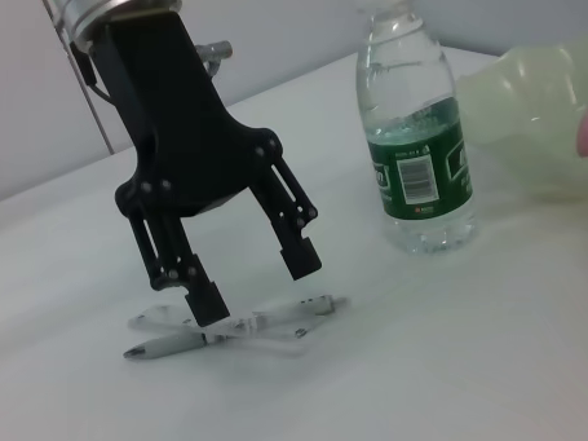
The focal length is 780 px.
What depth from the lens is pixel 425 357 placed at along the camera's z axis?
1.391ft

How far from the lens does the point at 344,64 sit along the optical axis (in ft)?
3.174

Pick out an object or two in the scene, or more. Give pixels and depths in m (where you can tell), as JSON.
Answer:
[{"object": "pale green fruit plate", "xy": [553, 114], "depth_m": 0.629}, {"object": "water bottle", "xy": [415, 114]}, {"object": "white pen", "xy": [231, 330], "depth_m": 0.488}]

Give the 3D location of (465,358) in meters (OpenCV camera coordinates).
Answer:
(0.091, 0.074, 0.414)

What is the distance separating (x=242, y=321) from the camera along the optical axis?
1.607ft

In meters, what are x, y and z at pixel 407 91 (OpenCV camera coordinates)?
(0.067, -0.077, 0.470)

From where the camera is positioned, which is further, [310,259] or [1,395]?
[1,395]

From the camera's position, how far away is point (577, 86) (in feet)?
2.090

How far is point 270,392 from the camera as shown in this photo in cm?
43.3

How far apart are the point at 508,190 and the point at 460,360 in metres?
0.192

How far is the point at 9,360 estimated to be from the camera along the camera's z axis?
21.50 inches

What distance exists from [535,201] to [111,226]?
0.370 m

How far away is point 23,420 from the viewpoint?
1.556ft

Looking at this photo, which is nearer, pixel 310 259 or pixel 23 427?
pixel 310 259

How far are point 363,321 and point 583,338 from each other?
126 millimetres

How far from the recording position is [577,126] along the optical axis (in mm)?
612

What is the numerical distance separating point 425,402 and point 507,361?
49 millimetres

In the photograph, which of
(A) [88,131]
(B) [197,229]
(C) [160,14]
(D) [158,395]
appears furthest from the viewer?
(A) [88,131]
